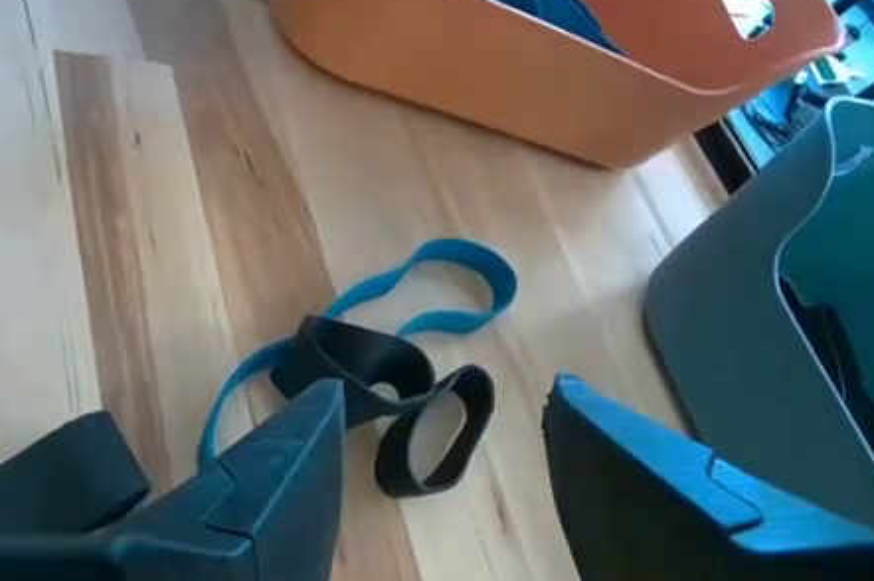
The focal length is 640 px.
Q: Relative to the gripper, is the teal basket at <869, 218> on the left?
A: No.
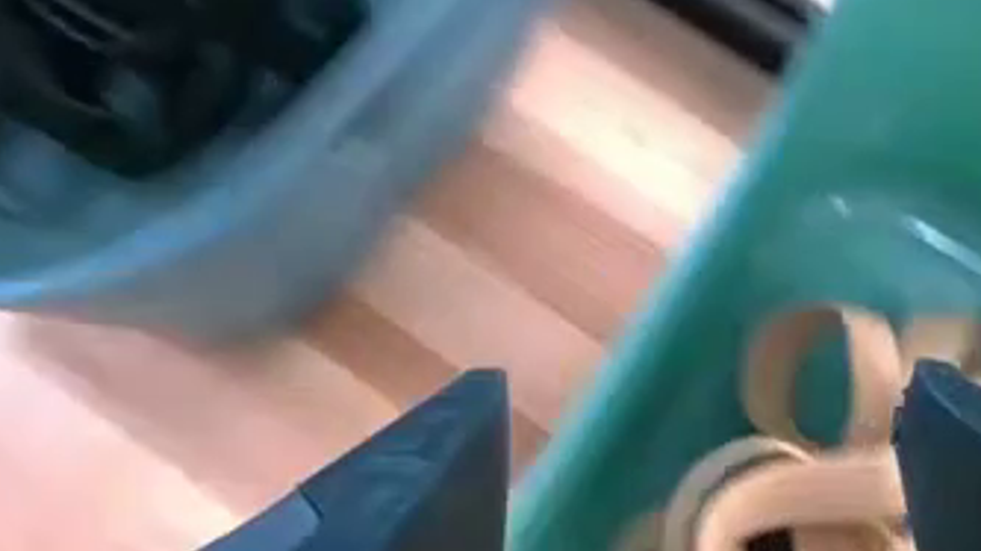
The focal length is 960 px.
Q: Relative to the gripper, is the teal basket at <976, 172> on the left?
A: No.
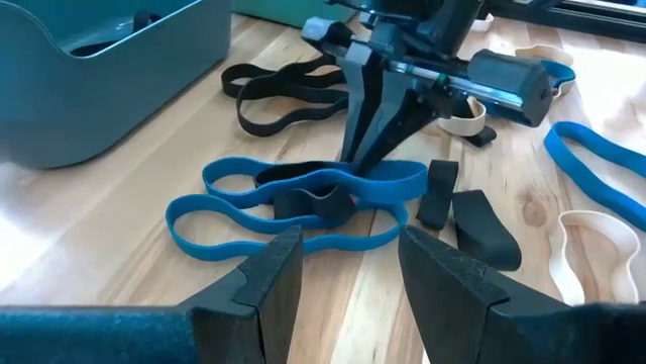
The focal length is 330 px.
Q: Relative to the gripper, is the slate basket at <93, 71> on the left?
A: Yes.
